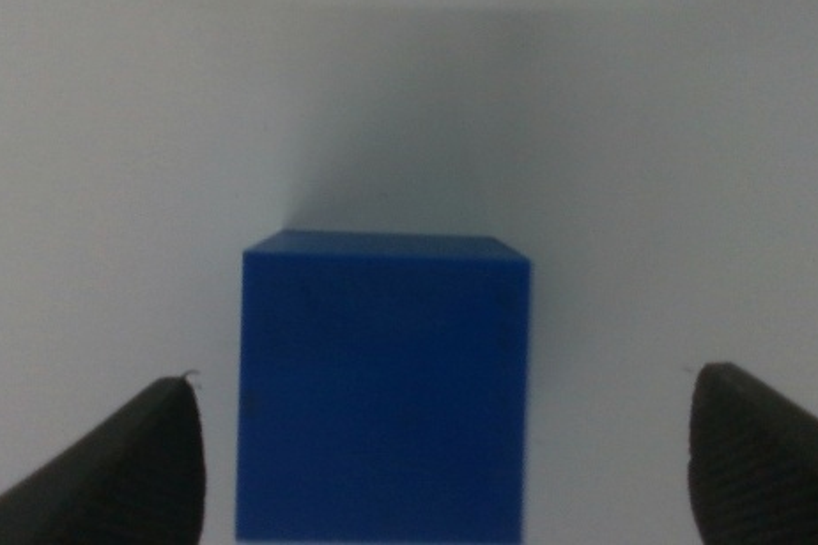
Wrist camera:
you're the gripper. is the blue cube less than 50 mm from your fingertips?
A: No B: Yes
Answer: B
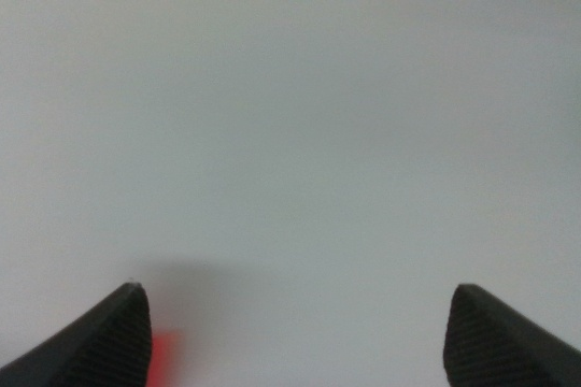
you're the gripper. is the red cube at pixel (x=163, y=353) less than 100 mm from your fingertips?
A: Yes B: No
Answer: B
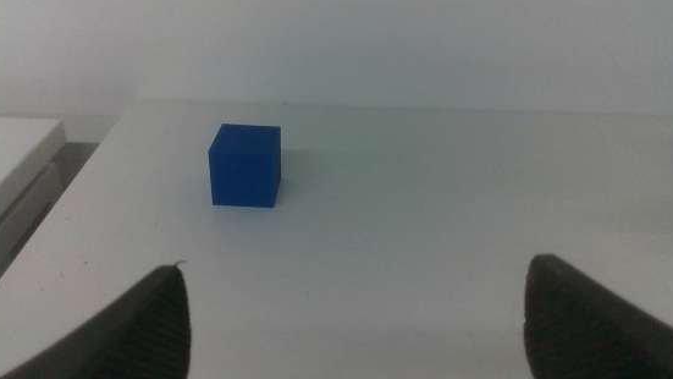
you're the gripper. is the blue cube less than 500 mm from your fingertips?
A: No B: Yes
Answer: B
